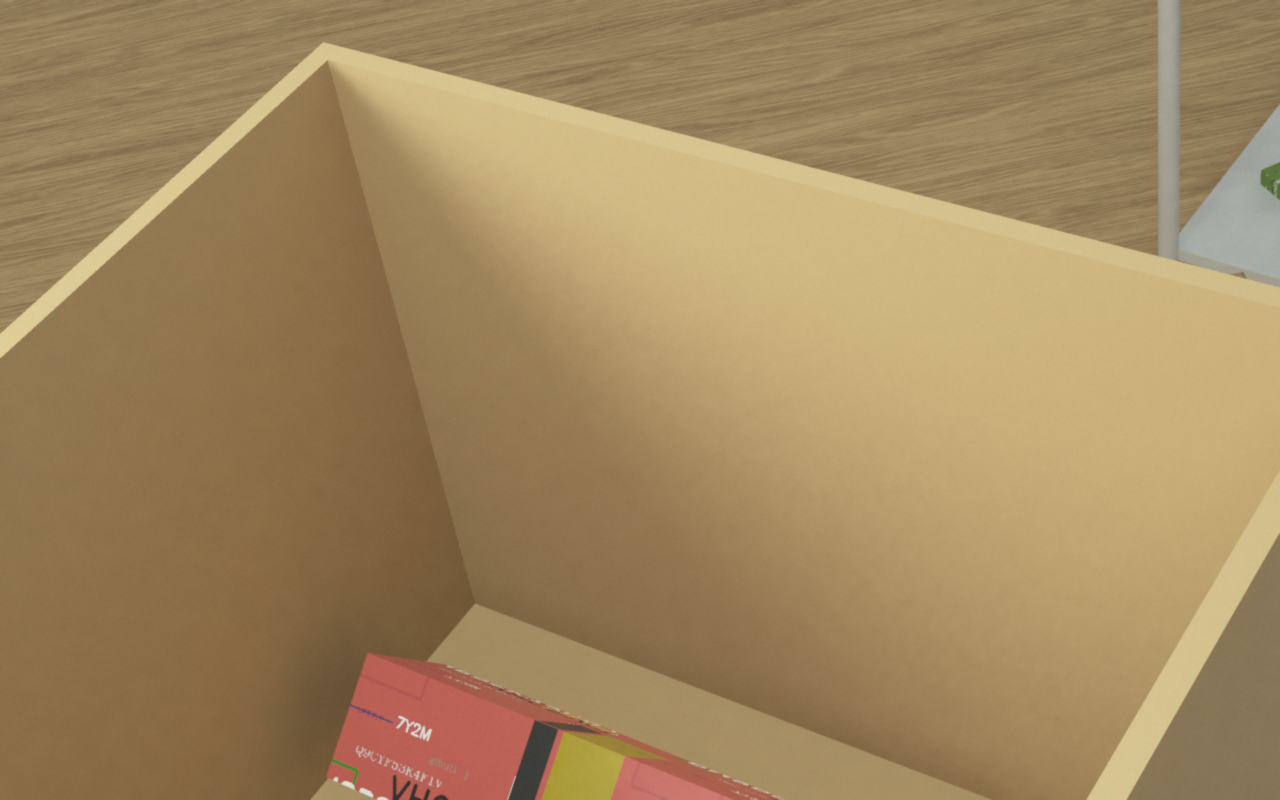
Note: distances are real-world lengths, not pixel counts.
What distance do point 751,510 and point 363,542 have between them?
0.415ft

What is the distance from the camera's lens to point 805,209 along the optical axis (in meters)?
0.61

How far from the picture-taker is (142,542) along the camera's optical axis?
660 millimetres

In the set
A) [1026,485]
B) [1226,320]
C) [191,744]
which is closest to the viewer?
[1226,320]

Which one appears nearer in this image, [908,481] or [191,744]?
[908,481]

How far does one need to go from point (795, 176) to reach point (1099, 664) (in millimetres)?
160

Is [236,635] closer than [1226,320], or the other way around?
[1226,320]

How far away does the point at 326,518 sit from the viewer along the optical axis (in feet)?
2.40

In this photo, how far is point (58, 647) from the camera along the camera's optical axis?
0.64 m

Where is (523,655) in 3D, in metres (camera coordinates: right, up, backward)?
(-0.037, -0.082, -0.796)

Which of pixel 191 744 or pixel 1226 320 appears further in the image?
pixel 191 744

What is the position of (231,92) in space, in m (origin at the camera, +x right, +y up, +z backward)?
(-0.423, 0.318, -2.564)

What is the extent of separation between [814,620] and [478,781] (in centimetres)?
10.7

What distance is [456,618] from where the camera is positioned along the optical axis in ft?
2.65

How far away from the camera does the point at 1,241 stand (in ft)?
7.96

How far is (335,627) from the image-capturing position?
2.460 ft

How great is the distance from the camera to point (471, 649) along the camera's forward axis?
0.80 m

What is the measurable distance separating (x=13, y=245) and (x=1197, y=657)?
2.08m

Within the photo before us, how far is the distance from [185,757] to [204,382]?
11.4 centimetres

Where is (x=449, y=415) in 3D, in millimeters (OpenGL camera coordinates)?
(-58, -5, -752)

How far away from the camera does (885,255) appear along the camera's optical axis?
0.60 meters

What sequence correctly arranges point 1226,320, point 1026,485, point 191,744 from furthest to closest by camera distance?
point 191,744 → point 1026,485 → point 1226,320

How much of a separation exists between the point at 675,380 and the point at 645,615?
0.11m
